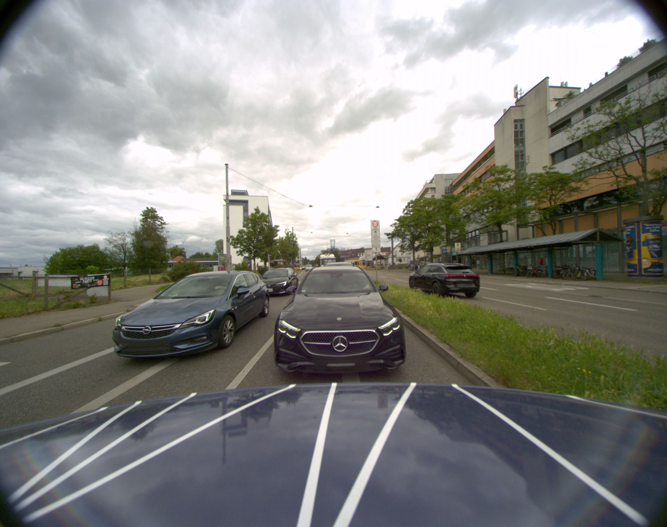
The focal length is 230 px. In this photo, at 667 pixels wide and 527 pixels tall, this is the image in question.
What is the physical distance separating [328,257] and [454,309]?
2774 centimetres

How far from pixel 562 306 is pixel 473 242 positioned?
42.4 m

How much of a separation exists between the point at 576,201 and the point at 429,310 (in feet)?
111

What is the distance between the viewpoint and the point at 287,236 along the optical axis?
54.0 metres

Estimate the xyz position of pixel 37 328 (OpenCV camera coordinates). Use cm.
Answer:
(-826, 174, 651)

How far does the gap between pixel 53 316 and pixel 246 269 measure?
16.4 m

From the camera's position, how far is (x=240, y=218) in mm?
74106

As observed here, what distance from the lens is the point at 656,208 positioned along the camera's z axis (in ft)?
55.7

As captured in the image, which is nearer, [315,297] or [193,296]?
[315,297]

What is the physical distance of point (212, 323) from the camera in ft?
13.4

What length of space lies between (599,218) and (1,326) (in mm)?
41434

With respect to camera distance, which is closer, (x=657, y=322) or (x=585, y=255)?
(x=657, y=322)

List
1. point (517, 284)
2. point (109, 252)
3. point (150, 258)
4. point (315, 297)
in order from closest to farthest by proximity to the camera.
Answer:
point (315, 297) < point (517, 284) < point (109, 252) < point (150, 258)

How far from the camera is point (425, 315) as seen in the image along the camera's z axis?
5.52m

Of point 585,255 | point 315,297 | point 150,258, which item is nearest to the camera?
point 315,297

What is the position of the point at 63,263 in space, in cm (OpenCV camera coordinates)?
(-4084, -35, 3520)

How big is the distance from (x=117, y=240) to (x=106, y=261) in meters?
5.81

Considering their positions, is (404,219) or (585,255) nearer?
(585,255)

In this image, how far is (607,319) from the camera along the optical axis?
695 centimetres

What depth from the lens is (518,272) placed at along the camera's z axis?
22.9 m

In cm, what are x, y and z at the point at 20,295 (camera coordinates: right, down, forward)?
(-1600, 150, 1191)

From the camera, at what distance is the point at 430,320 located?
5.08 meters

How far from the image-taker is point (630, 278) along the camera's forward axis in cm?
1541
